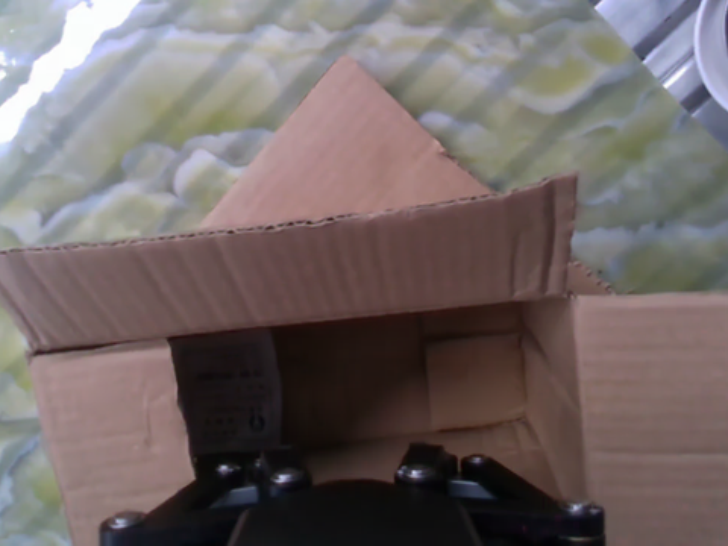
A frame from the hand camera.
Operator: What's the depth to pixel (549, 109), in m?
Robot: Looks like 0.391 m.
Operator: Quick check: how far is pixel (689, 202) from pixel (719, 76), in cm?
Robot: ~6.9 cm
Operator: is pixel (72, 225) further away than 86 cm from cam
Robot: no
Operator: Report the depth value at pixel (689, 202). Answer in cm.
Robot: About 39.1 cm from the camera.
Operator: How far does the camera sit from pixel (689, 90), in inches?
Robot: 15.0 in.
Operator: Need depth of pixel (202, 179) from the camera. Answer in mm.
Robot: 414 mm, roughly.
